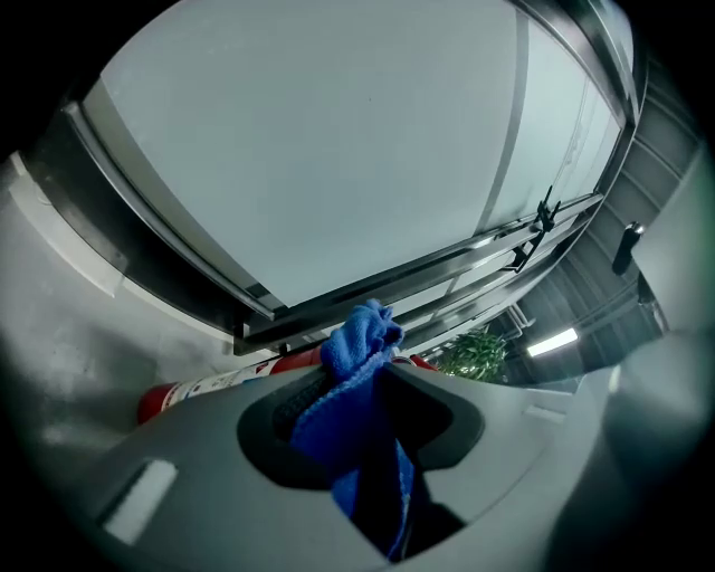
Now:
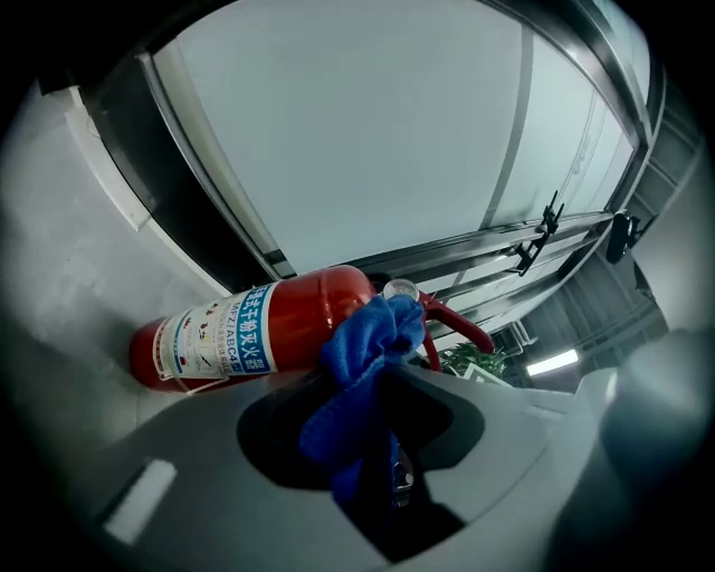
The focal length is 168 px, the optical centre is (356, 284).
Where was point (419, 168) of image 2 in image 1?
[408, 185]
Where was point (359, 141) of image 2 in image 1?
[335, 165]
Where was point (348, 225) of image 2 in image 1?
[334, 255]
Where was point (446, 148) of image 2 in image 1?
[438, 158]
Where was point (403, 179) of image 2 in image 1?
[391, 200]
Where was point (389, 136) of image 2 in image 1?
[371, 154]
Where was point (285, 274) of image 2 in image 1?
[274, 307]
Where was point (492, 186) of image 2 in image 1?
[487, 191]
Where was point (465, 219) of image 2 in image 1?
[461, 229]
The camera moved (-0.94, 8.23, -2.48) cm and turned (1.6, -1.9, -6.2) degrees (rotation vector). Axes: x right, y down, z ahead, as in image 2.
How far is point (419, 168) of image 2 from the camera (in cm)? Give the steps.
Match in image 1: (408, 185)
Lens distortion: too large to triangulate
Depth ≈ 29.8 cm
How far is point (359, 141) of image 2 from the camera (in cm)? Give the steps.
Match in image 1: (335, 165)
Lens distortion: too large to triangulate
Depth ≈ 24.2 cm
